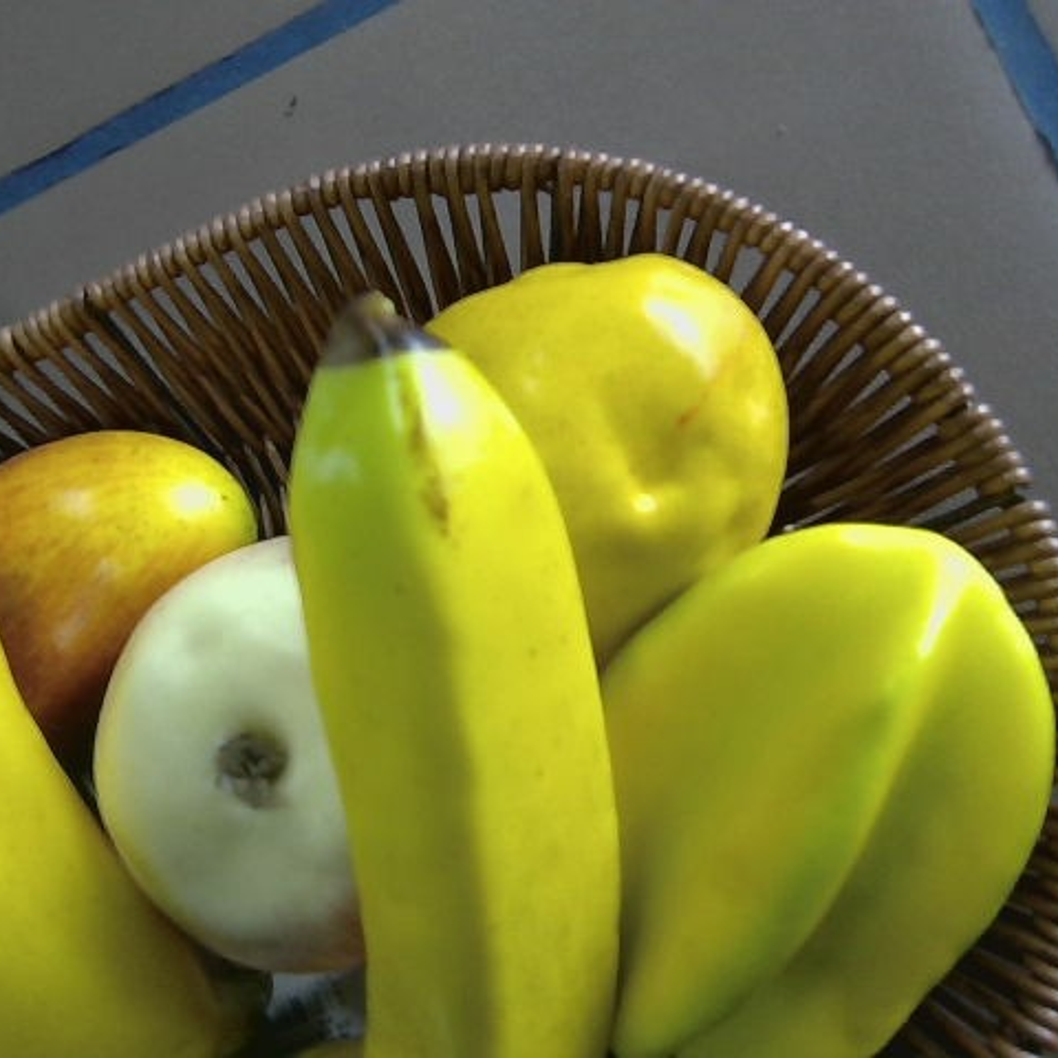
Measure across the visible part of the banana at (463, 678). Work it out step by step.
Physical size ≈ 3.7 cm
Edge pixels: (321, 699), (592, 661)
Size in pixels = √((592 − 321)² + (699 − 661)²) = 274 px
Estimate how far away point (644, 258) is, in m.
0.170
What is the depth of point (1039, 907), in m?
0.170
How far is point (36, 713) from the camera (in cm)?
19.7
